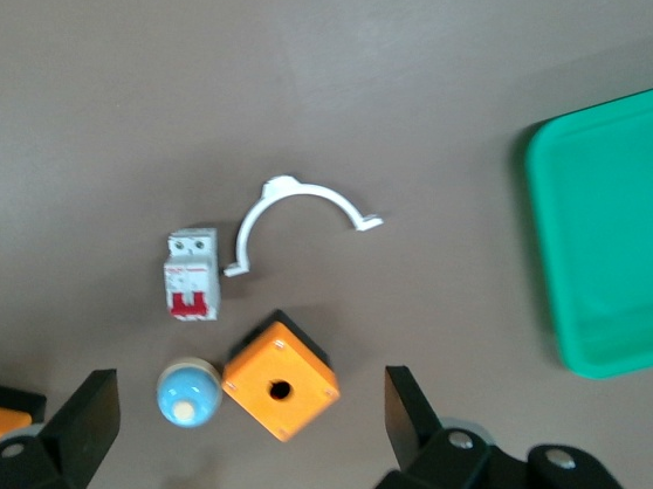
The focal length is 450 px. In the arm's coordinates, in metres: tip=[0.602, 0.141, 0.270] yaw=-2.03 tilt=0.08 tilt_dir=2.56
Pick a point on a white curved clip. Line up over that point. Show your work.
White curved clip: at (281, 187)
Where the gripper would land: (269, 218)
Error right in the picture: about 0.011 m
Error up in the picture: about 0.031 m
Picture right, in the arm's axes = (cos(yaw), sin(yaw)) = (cos(-2.03), sin(-2.03)) = (-0.443, -0.896)
Picture up, in the arm's axes = (-sin(yaw), cos(yaw)) = (0.896, -0.443)
Move = error right * picture right + error up * picture up = 0.011 * (-0.443, -0.896) + 0.031 * (0.896, -0.443) = (0.023, -0.024) m
Target = tip + move = (0.602, 0.141) + (0.023, -0.024) = (0.625, 0.117) m
Distance to move = sqrt(0.023^2 + (-0.024)^2) = 0.033 m
Lined up to begin with (within 0.02 m)? 0.033 >= 0.02, so no
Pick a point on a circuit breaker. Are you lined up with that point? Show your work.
Circuit breaker: at (193, 273)
Where the gripper would land: (269, 218)
Error right in the picture: about -0.062 m
Error up in the picture: about -0.032 m
Picture right, in the arm's axes = (cos(yaw), sin(yaw)) = (cos(-2.03), sin(-2.03)) = (-0.443, -0.896)
Picture up, in the arm's axes = (-sin(yaw), cos(yaw)) = (0.896, -0.443)
Move = error right * picture right + error up * picture up = -0.062 * (-0.443, -0.896) + (-0.032) * (0.896, -0.443) = (-0.001, 0.070) m
Target = tip + move = (0.602, 0.141) + (-0.001, 0.070) = (0.601, 0.211) m
Distance to move = sqrt((-0.001)^2 + 0.070^2) = 0.070 m
Lined up (within 0.02 m)? 0.070 >= 0.02, so no
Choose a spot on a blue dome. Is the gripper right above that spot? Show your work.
Blue dome: at (187, 393)
Where the gripper would land: (269, 218)
Error right in the picture: about -0.081 m
Error up in the picture: about -0.164 m
Picture right, in the arm's axes = (cos(yaw), sin(yaw)) = (cos(-2.03), sin(-2.03)) = (-0.443, -0.896)
Picture up, in the arm's axes = (-sin(yaw), cos(yaw)) = (0.896, -0.443)
Move = error right * picture right + error up * picture up = -0.081 * (-0.443, -0.896) + (-0.164) * (0.896, -0.443) = (-0.111, 0.145) m
Target = tip + move = (0.602, 0.141) + (-0.111, 0.145) = (0.491, 0.286) m
Distance to move = sqrt((-0.111)^2 + 0.145^2) = 0.183 m
Lined up (within 0.02 m)? 0.183 >= 0.02, so no
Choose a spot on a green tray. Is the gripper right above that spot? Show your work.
Green tray: at (595, 257)
Where the gripper would land: (269, 218)
Error right in the picture: about 0.321 m
Error up in the picture: about -0.044 m
Picture right, in the arm's axes = (cos(yaw), sin(yaw)) = (cos(-2.03), sin(-2.03)) = (-0.443, -0.896)
Picture up, in the arm's axes = (-sin(yaw), cos(yaw)) = (0.896, -0.443)
Move = error right * picture right + error up * picture up = 0.321 * (-0.443, -0.896) + (-0.044) * (0.896, -0.443) = (-0.182, -0.268) m
Target = tip + move = (0.602, 0.141) + (-0.182, -0.268) = (0.420, -0.127) m
Distance to move = sqrt((-0.182)^2 + (-0.268)^2) = 0.324 m
Lined up (within 0.02 m)? 0.324 >= 0.02, so no
